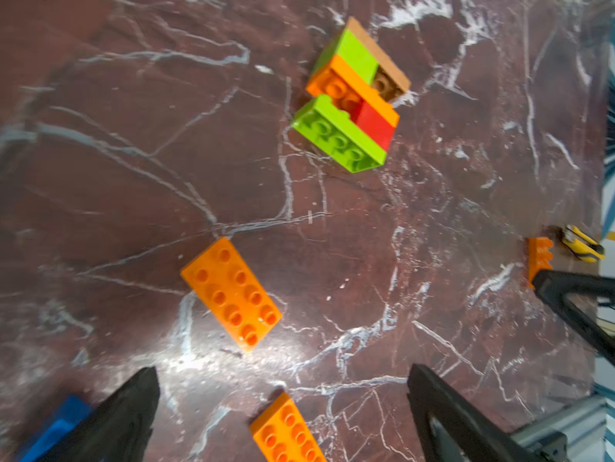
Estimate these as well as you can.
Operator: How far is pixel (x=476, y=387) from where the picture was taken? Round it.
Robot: about 32 cm
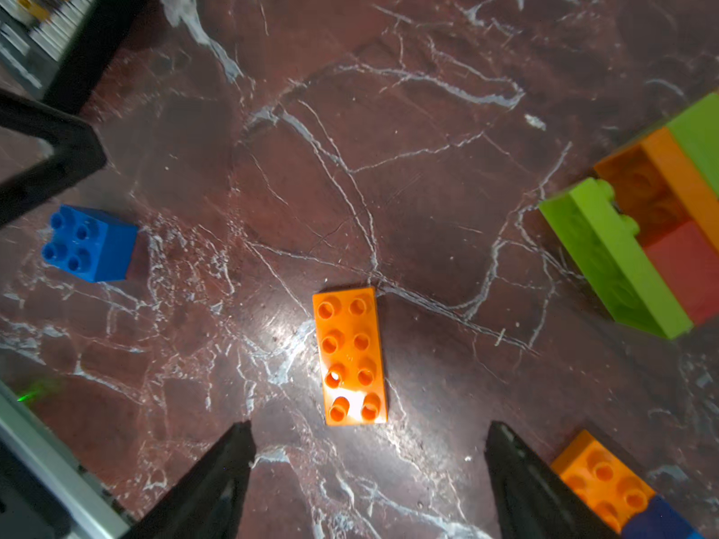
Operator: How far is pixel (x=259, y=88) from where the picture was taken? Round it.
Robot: about 17 cm
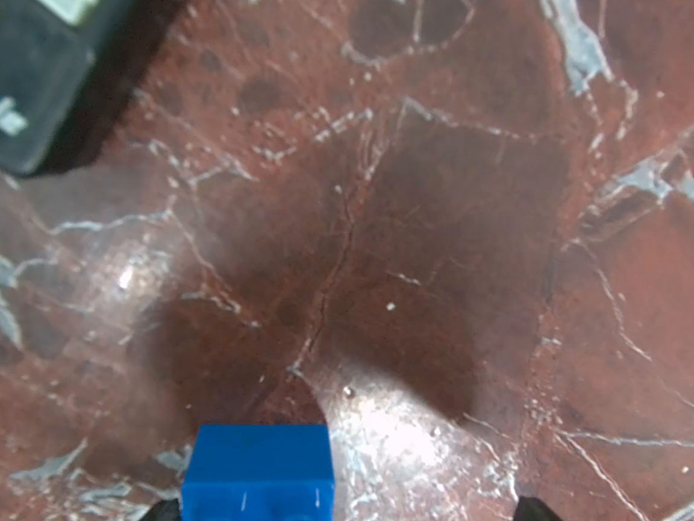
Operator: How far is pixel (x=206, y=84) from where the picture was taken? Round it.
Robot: about 8 cm
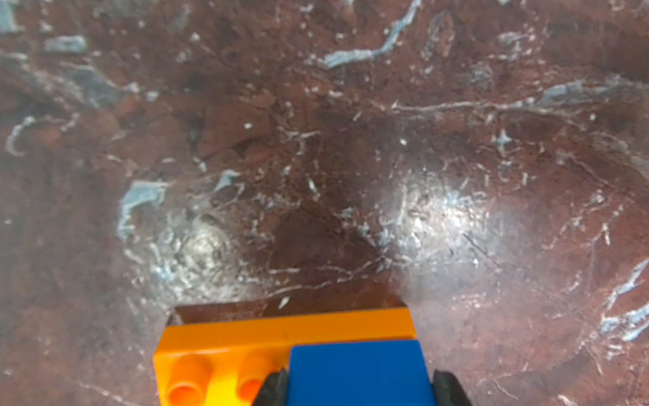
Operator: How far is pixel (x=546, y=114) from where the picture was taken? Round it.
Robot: about 10 cm
